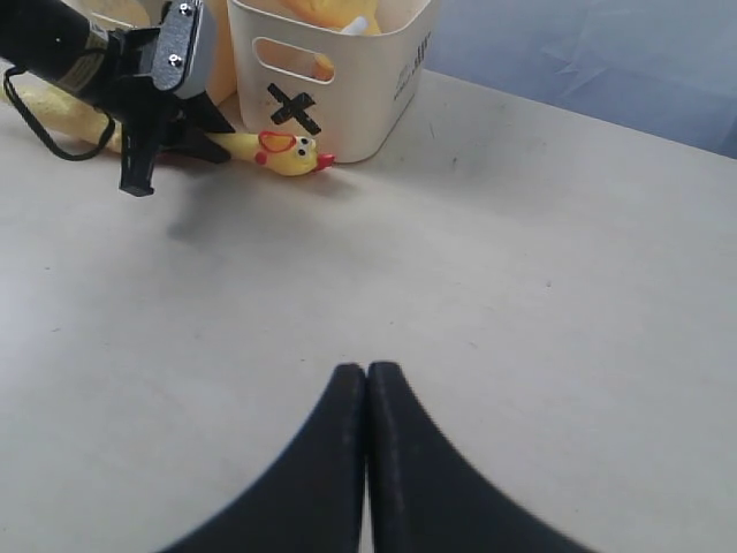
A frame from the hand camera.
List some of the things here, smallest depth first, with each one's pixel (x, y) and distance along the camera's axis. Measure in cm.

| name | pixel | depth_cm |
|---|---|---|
| yellow rubber chicken | [285, 154] | 52.1 |
| white plastic bin | [350, 116] | 53.6 |

